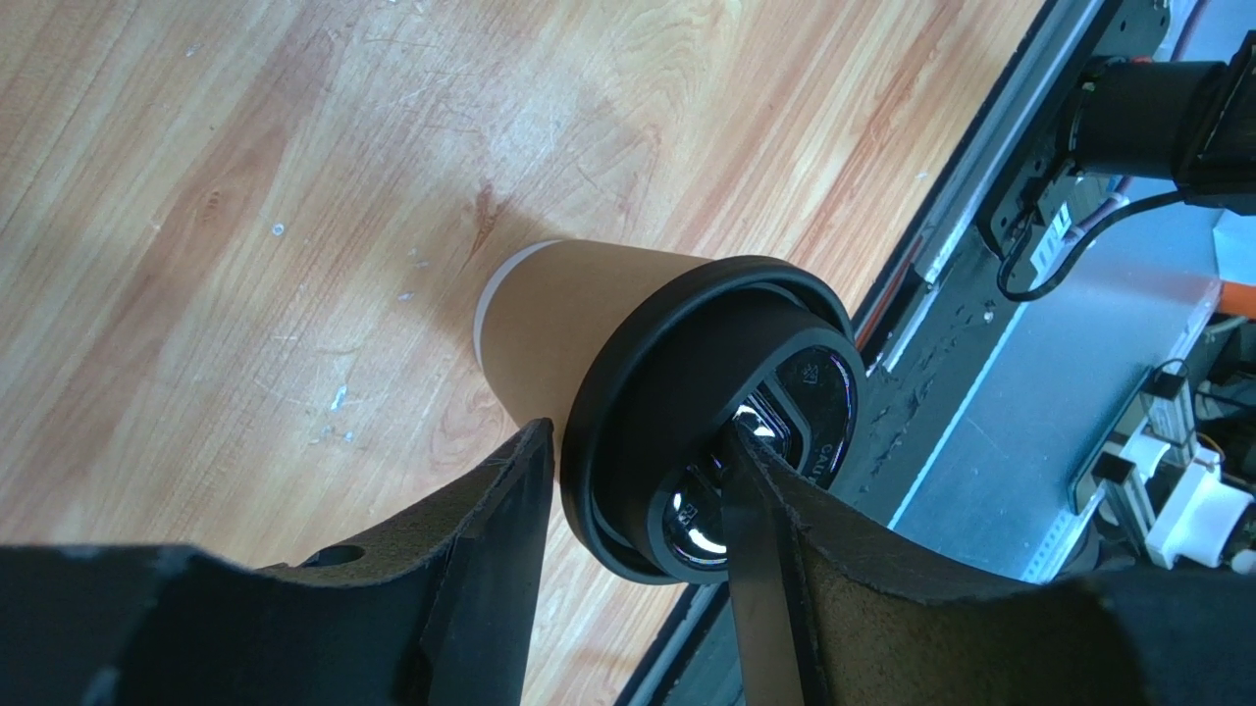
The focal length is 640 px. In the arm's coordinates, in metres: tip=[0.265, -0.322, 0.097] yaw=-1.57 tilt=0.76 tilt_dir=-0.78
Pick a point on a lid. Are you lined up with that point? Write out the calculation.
Lid: pixel (707, 412)
Going straight down, the gripper lands at: (633, 440)
Offset right in the picture ≈ 0.004 m
Offset up in the picture ≈ 0.014 m
Picture right, in the arm's axes = (cos(yaw), sin(yaw)) = (cos(-1.57), sin(-1.57)) = (0.001, -1.000)
Picture up, in the arm's axes = (-sin(yaw), cos(yaw)) = (1.000, 0.001)
Move = offset right * picture right + offset up * picture up = 0.004 * (0.001, -1.000) + 0.014 * (1.000, 0.001) = (0.014, -0.004) m
Target = tip + move = (0.265, -0.322) + (0.014, -0.004) = (0.279, -0.326) m
Distance to move = sqrt(0.014^2 + (-0.004)^2) = 0.015 m
Lined up (within 0.02 m)? 0.015 < 0.02, so yes
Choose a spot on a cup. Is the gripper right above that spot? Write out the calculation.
Cup: pixel (568, 317)
Going straight down, the gripper lands at: (633, 440)
Offset right in the picture ≈ -0.003 m
Offset up in the picture ≈ 0.023 m
Picture right, in the arm's axes = (cos(yaw), sin(yaw)) = (cos(-1.57), sin(-1.57)) = (0.001, -1.000)
Picture up, in the arm's axes = (-sin(yaw), cos(yaw)) = (1.000, 0.001)
Move = offset right * picture right + offset up * picture up = -0.003 * (0.001, -1.000) + 0.023 * (1.000, 0.001) = (0.023, 0.003) m
Target = tip + move = (0.265, -0.322) + (0.023, 0.003) = (0.288, -0.319) m
Distance to move = sqrt(0.023^2 + 0.003^2) = 0.023 m
Lined up (within 0.02 m)? 0.023 >= 0.02, so no
